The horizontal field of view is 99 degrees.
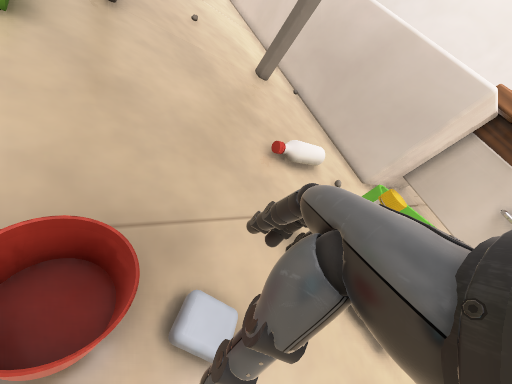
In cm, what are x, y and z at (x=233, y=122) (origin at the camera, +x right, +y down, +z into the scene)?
(-5.4, -16.8, 53.3)

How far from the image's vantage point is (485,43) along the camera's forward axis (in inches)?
47.16

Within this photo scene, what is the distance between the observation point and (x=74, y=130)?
0.919 feet

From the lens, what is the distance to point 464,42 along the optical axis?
1260mm

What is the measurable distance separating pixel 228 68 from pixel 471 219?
0.990m

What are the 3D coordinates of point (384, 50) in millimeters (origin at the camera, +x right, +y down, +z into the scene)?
(450, -495, 771)

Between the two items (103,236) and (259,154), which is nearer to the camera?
(103,236)

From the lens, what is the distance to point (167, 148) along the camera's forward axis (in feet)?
1.166

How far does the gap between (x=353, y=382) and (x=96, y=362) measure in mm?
312

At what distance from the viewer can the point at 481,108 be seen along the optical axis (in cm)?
62.9

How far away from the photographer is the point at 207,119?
0.474 meters

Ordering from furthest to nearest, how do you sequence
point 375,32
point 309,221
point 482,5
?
1. point 482,5
2. point 375,32
3. point 309,221

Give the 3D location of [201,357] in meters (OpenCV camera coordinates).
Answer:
(-0.051, 0.156, 0.207)

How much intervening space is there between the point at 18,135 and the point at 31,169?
0.157ft

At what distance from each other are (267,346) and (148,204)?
0.240 meters

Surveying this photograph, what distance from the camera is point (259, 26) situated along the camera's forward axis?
1261 mm

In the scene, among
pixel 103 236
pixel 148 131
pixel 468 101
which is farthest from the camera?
pixel 468 101

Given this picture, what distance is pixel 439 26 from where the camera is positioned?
1346mm

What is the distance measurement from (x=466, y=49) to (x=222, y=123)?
1.619m

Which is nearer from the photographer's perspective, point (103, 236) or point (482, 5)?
point (103, 236)

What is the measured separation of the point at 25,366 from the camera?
0.148 meters

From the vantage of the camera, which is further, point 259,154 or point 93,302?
point 259,154

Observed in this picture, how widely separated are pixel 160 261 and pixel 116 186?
108mm
